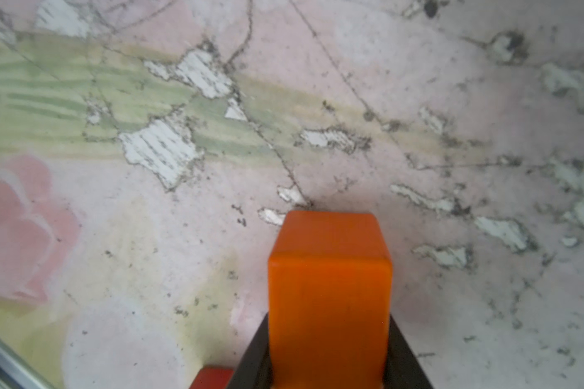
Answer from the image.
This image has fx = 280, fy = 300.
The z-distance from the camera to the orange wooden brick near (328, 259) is three inches.
